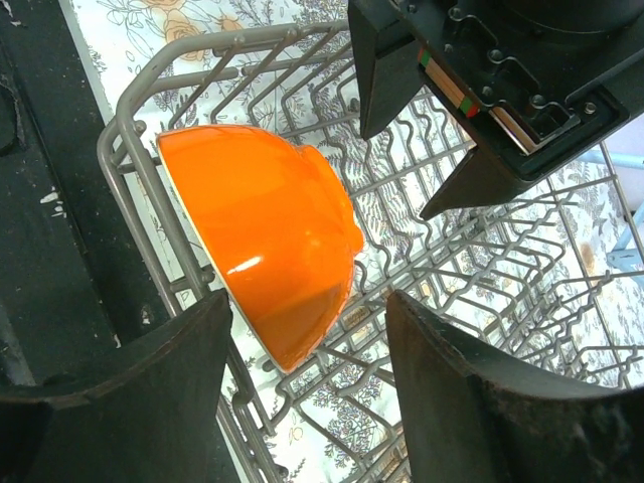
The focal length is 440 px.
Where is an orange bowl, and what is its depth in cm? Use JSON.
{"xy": [265, 200], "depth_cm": 14.7}
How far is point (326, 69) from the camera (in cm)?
34.5
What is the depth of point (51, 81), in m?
0.230
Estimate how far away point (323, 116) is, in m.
0.332
